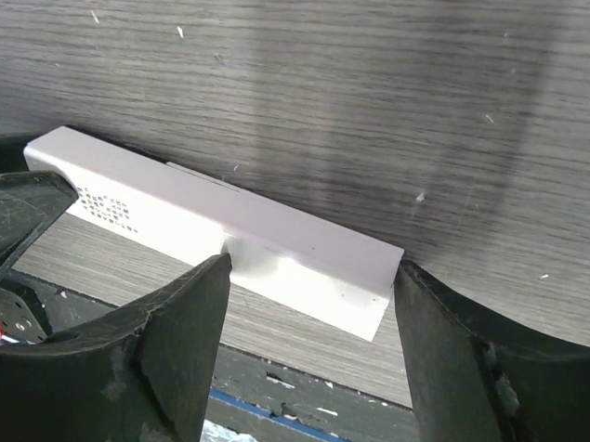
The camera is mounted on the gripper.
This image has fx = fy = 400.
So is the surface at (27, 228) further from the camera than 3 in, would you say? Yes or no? Yes
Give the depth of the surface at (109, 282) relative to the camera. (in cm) 25.3 cm
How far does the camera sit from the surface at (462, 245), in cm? 13.6 cm
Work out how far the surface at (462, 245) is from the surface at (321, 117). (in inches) 2.6 in
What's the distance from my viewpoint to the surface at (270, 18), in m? 0.118 m
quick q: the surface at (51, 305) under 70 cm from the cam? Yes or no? Yes
